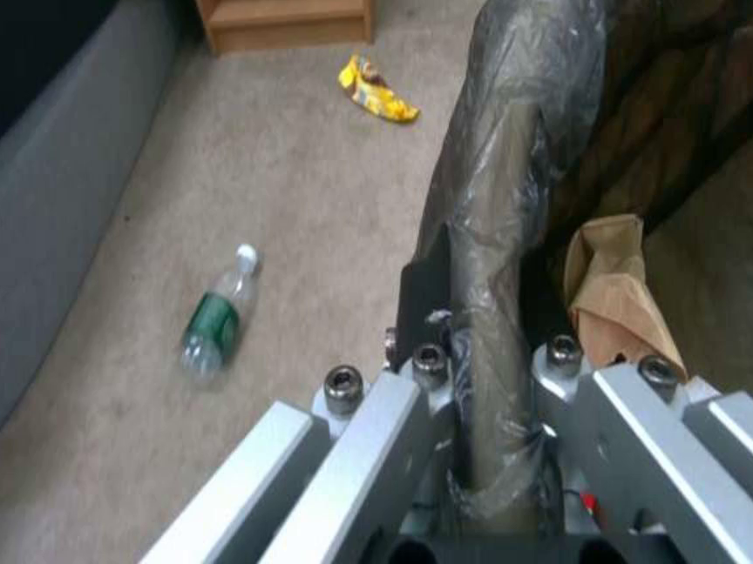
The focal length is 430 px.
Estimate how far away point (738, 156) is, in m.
0.207
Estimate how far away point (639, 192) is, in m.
0.240
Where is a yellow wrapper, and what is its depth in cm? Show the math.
Location: (377, 94)
Edge pixels: (346, 64), (404, 124)
Size in the image = sqrt((404 - 346)**2 + (124 - 64)**2) = 83 px
Actual size ~ 16.9 cm
Distance = focal length * actual size / size in the image = 430 * 16.9 / 83 = 87.6 cm
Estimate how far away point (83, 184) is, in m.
0.667
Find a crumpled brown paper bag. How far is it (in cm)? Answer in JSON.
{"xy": [615, 290], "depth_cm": 22.5}
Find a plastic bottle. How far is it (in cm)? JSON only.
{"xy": [218, 317], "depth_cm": 56.2}
